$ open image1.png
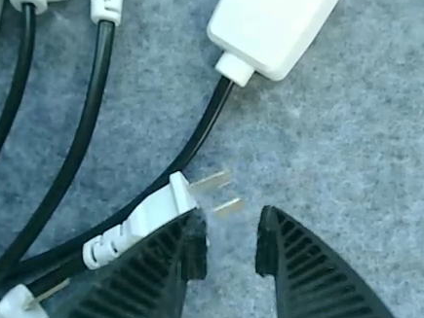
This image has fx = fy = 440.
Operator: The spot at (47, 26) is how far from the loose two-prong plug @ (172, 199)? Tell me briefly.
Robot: I get 0.077 m.
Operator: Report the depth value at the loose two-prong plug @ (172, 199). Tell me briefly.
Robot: 0.131 m.
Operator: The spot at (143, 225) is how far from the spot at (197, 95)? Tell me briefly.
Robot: I get 0.047 m.
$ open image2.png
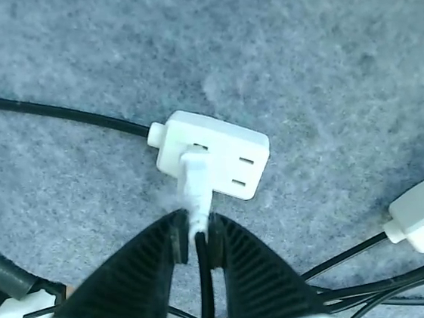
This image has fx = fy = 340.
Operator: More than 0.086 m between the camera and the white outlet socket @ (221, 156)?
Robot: yes
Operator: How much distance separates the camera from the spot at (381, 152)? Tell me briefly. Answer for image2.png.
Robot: The camera is 0.165 m from the spot at (381, 152).
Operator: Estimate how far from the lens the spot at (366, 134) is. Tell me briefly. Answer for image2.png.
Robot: It's about 0.161 m away.
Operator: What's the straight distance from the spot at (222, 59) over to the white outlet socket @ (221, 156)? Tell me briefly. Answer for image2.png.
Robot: Around 0.042 m.
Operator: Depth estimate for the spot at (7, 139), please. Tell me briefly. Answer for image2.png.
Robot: Somewhere near 0.161 m.
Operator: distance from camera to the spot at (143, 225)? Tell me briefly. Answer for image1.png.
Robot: I'd say 0.130 m.
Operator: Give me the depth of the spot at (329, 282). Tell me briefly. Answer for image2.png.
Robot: About 0.198 m from the camera.
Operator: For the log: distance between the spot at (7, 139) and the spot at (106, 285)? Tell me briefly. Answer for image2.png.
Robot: It comes to 0.105 m.
